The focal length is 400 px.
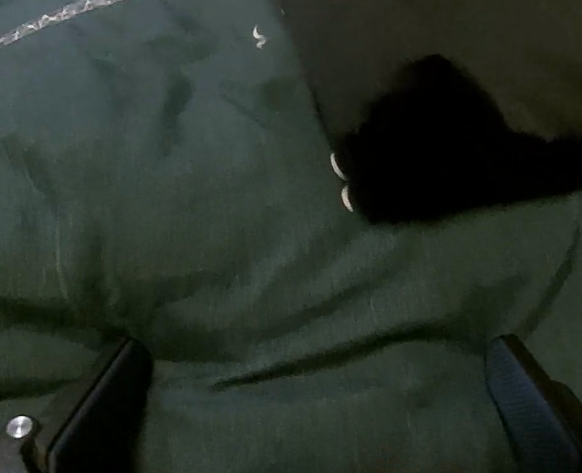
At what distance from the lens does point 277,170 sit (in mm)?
126

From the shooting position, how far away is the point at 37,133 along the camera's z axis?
0.441ft

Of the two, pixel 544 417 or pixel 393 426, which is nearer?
pixel 544 417

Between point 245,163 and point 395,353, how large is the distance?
74 mm

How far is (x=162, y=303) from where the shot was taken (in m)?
0.107

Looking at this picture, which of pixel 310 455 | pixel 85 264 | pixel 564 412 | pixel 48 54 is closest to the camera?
pixel 564 412

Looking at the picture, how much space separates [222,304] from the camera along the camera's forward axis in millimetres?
107

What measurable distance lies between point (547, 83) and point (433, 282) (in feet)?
0.239

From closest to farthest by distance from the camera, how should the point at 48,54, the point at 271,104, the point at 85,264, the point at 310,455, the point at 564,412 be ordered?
the point at 564,412, the point at 310,455, the point at 85,264, the point at 271,104, the point at 48,54

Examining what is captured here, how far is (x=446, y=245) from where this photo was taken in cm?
11.2

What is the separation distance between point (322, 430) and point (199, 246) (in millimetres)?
61

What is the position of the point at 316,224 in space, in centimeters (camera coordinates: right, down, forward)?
(0.7, -0.4, 11.7)

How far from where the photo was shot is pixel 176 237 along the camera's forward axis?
0.114 meters

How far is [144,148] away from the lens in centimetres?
12.9

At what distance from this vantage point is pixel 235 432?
0.093 metres

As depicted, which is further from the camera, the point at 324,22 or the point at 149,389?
the point at 324,22

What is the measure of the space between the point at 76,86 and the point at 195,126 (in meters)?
0.070

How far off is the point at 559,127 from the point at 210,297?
0.374 ft

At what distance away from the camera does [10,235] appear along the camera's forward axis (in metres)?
0.110

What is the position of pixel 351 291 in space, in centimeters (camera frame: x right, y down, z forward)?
(1.6, 1.5, 10.7)

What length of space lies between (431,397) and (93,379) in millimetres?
87

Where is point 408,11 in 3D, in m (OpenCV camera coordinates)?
(0.036, -0.071, 0.107)
